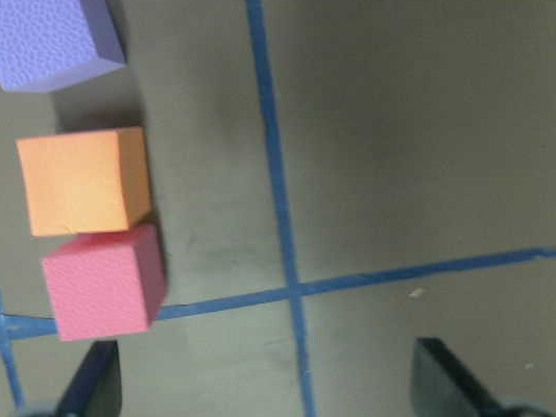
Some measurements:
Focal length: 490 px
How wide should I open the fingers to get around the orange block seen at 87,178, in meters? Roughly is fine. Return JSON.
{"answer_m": 0.08}

